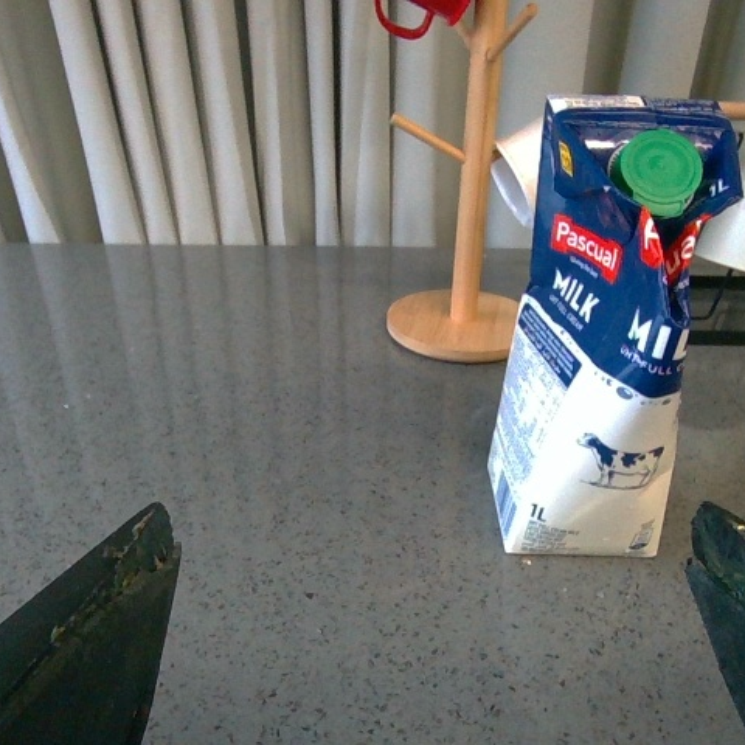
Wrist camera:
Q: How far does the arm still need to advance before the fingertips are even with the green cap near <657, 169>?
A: The green cap near <657, 169> is 6.1 inches ahead.
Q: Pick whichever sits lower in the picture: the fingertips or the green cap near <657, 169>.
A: The fingertips are lower in the picture.
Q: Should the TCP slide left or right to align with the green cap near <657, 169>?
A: Going by the photo, right.
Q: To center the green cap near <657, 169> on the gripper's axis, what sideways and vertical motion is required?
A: It's 3.8 inches to the right and 1.0 inches up in the gripper's frame.
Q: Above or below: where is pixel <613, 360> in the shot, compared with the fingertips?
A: Pixel <613, 360> appears above the fingertips in the shot.
